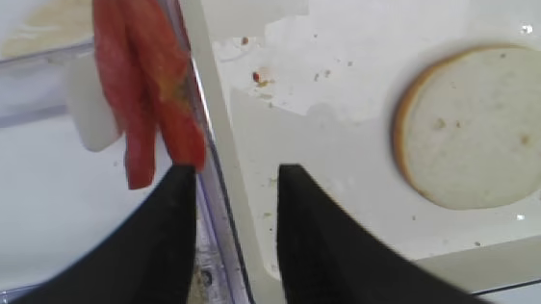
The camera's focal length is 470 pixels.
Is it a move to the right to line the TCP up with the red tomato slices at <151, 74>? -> no
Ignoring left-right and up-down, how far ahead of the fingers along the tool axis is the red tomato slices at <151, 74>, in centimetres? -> 8.5 cm more.
